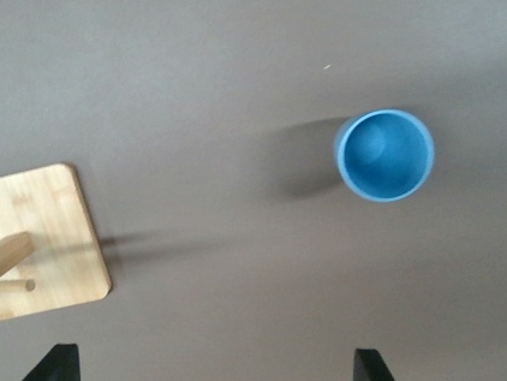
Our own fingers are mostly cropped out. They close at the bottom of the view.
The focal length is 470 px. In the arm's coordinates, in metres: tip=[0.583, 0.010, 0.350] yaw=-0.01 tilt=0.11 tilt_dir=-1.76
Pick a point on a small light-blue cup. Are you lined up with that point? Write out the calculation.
Small light-blue cup: at (385, 146)
Going straight down, the gripper lands at: (243, 193)
Gap right in the picture: about 0.150 m
Gap up in the picture: about 0.050 m
Picture right, in the arm's axes = (cos(yaw), sin(yaw)) = (cos(-0.01), sin(-0.01)) = (1.000, -0.010)
Picture up, in the arm's axes = (-sin(yaw), cos(yaw)) = (0.010, 1.000)
Move = gap right * picture right + gap up * picture up = 0.150 * (1.000, -0.010) + 0.050 * (0.010, 1.000) = (0.150, 0.049) m
Target = tip + move = (0.583, 0.010) + (0.150, 0.049) = (0.733, 0.059) m
Length of the move = sqrt(0.150^2 + 0.049^2) = 0.158 m
Lined up (within 0.02 m)? 0.158 >= 0.02, so no
